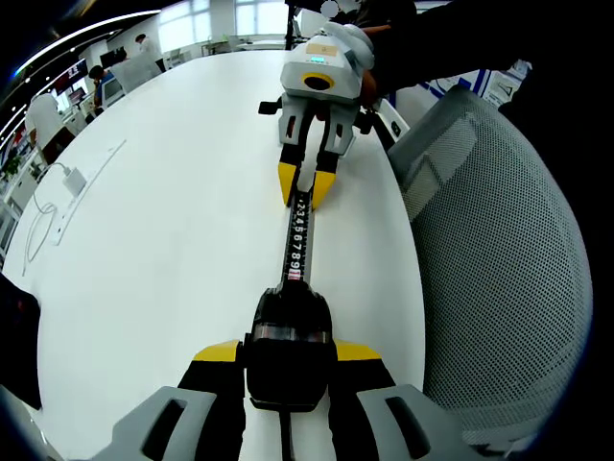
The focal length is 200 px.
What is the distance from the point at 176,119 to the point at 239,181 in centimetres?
30.9

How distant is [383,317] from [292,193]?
0.166 meters

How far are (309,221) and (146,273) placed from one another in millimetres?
195

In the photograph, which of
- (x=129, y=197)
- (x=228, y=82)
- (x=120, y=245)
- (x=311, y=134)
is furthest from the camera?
(x=228, y=82)

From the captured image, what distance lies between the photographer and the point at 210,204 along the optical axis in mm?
232

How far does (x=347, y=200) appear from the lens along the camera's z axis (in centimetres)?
24.9

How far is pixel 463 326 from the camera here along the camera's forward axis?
0.151m

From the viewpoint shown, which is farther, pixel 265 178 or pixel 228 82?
pixel 228 82

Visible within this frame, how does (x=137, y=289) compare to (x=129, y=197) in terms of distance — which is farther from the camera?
(x=129, y=197)

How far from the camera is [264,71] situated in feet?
1.873

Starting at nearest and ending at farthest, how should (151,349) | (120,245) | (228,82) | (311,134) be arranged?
(151,349) → (120,245) → (311,134) → (228,82)

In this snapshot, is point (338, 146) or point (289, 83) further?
point (338, 146)

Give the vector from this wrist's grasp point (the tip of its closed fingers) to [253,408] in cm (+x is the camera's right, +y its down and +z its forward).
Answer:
(-4.1, 8.5, 1.6)

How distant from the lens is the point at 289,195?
0.224 metres

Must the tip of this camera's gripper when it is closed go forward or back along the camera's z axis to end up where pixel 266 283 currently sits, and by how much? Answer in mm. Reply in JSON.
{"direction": "forward", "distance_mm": 75}

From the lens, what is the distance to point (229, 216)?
22.5 cm

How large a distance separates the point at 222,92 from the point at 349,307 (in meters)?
0.606

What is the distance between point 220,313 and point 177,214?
0.445ft

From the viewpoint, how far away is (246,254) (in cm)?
20.4

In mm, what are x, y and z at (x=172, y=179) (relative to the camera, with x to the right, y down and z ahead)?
(-184, -94, 251)

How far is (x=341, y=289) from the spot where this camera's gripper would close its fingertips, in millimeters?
88

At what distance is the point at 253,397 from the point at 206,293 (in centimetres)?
12.5

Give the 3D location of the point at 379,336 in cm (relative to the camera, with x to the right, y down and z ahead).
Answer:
(8.0, 9.1, 17.2)

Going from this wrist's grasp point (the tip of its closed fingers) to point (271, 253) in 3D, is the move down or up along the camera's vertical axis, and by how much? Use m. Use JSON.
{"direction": "up", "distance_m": 0.048}

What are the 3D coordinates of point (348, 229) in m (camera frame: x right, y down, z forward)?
(0.059, -0.016, 0.228)

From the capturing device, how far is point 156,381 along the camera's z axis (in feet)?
0.421

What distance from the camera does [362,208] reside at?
245 millimetres
